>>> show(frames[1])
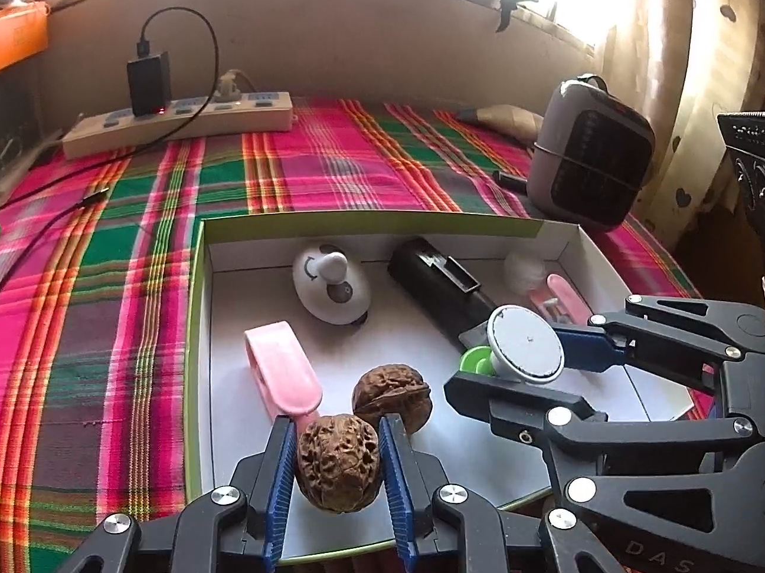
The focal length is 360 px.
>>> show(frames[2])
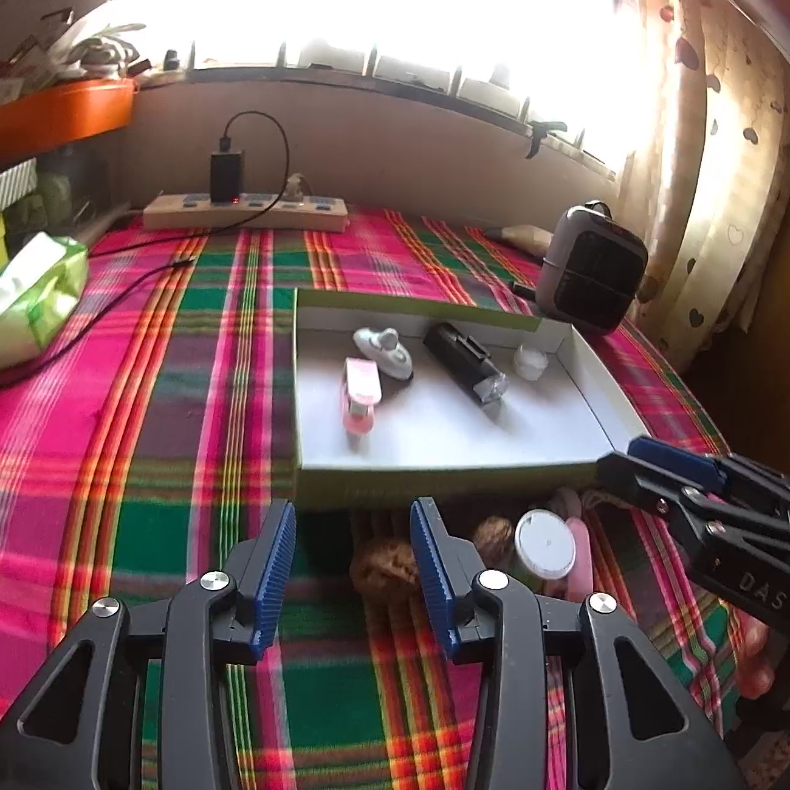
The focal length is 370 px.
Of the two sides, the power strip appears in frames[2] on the left.
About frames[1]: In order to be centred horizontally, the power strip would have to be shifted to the right.
